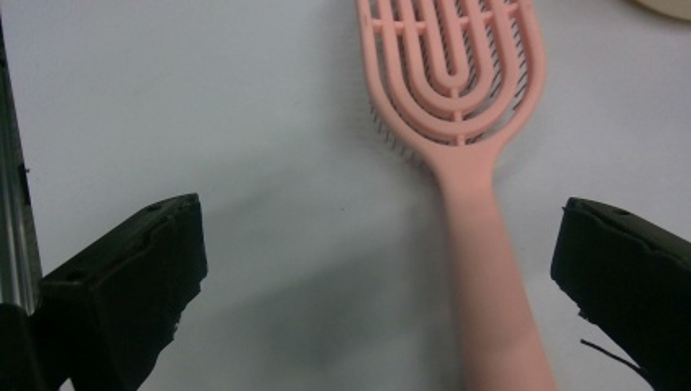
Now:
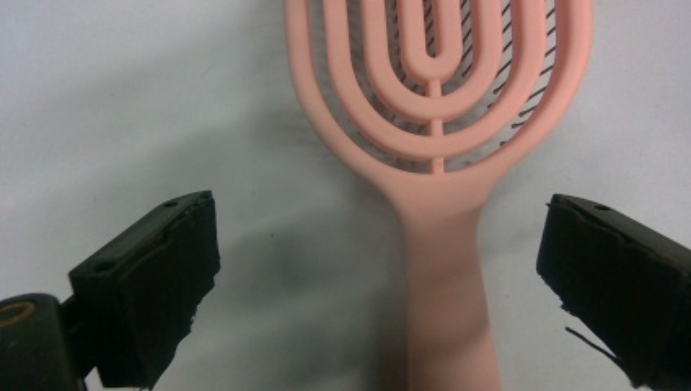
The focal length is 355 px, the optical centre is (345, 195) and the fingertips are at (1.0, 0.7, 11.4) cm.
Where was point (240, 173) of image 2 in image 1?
[318, 167]
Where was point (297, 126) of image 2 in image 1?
[362, 135]
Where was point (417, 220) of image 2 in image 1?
[451, 176]
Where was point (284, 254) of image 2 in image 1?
[349, 224]
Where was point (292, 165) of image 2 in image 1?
[357, 161]
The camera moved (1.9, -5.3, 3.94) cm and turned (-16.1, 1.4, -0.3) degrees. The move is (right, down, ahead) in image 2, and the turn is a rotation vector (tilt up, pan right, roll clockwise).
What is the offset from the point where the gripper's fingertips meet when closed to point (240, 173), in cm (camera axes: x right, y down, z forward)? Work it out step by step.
Match in image 1: (318, 167)
Lens distortion: small
Without the rotation = (318, 167) rotated by (16.1, -1.4, 0.3) degrees = (308, 61)
Disparity in y = 61 - 173 = -112 px
Pixels from centre = 61 - 195 = -134 px
Depth = (focal length · move down - pixels from centre · move ahead) / disparity = (355 · (-5.3) - (-134) · 3.94) / (-112) = (-1881.5 - (-527.96)) / (-112) = -1353.54 / (-112) = 12.1 cm
Right of the camera = (x - centre x) · depth / focal length = (240 - 345) · 12.1 / 355 = -3.6 cm
Down from the camera = (y - centre y) · depth / focal length = (173 - 195) · 12.1 / 355 = -0.7 cm
From the fingertips = (right, down, depth) - fingertips = (-3.6, -0.7, 12.1) - (1.0, 0.7, 11.4) = (-4.6, -1.4, 0.7) cm
Between the fingers? maybe
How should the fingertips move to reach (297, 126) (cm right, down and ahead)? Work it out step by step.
Match in image 1: (362, 135)
Lens distortion: small
Without the rotation = (362, 135) rotated by (16.1, -1.4, 0.3) degrees = (355, 24)
Disparity in y = 24 - 126 = -102 px
Pixels from centre = 24 - 195 = -171 px
Depth = (focal length · move down - pixels from centre · move ahead) / disparity = (355 · (-5.3) - (-171) · 3.94) / (-102) = (-1881.5 - (-673.74)) / (-102) = -1207.76 / (-102) = 11.8 cm
Right of the camera = (x - centre x) · depth / focal length = (297 - 345) · 11.8 / 355 = -1.6 cm
Down from the camera = (y - centre y) · depth / focal length = (126 - 195) · 11.8 / 355 = -2.3 cm
From the fingertips = (right, down, depth) - fingertips = (-1.6, -2.3, 11.8) - (1.0, 0.7, 11.4) = (-2.6, -3.0, 0.4) cm
Between the fingers? no
